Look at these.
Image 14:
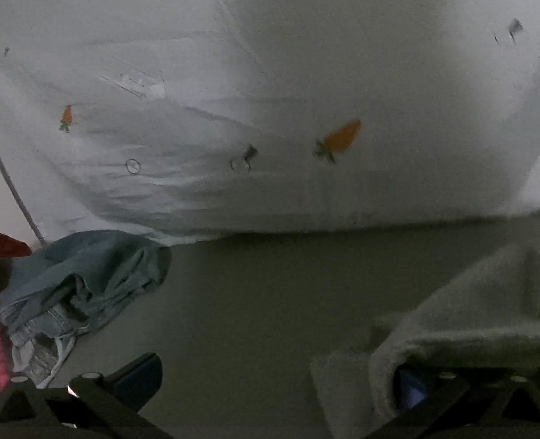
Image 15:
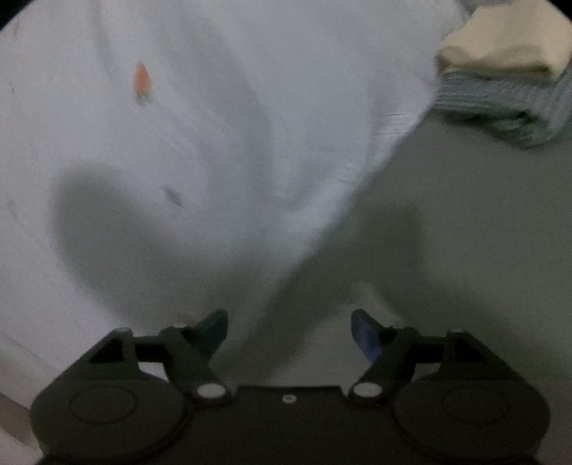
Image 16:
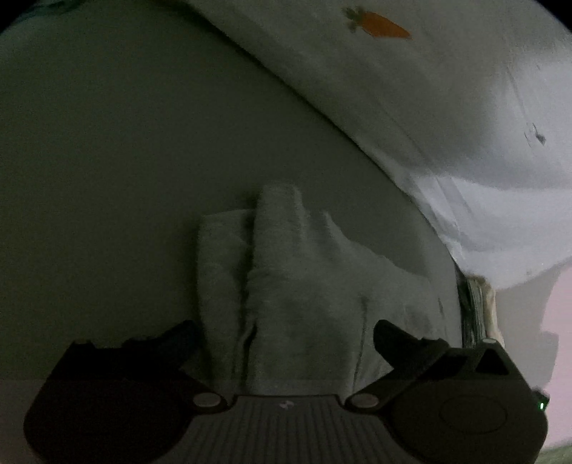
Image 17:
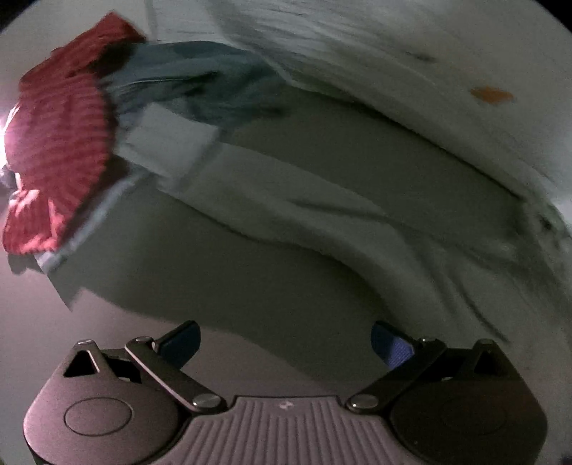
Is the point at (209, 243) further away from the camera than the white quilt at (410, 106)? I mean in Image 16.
no

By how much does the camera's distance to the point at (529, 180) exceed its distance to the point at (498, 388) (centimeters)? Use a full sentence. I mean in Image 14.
The point at (529, 180) is farther from the camera than the point at (498, 388) by 30.6 cm.

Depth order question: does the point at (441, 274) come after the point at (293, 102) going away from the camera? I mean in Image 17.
no

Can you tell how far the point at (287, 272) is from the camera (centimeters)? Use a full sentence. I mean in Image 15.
In camera coordinates, the point at (287, 272) has a depth of 59.0 cm.

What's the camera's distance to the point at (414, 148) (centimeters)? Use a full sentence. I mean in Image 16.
The depth of the point at (414, 148) is 40.4 cm.

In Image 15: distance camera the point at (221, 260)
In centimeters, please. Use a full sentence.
The point at (221, 260) lies at roughly 54.1 cm from the camera.

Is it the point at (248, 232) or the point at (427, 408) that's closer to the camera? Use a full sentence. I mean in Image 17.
Comparing the point at (248, 232) with the point at (427, 408), the nearer to the camera is the point at (427, 408).

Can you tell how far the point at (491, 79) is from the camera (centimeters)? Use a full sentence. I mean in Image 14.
The camera sees the point at (491, 79) at a depth of 33.1 cm.

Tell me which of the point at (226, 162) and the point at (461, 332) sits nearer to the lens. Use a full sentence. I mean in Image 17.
Comparing how far the point at (226, 162) and the point at (461, 332) are from the camera, the nearer is the point at (461, 332).

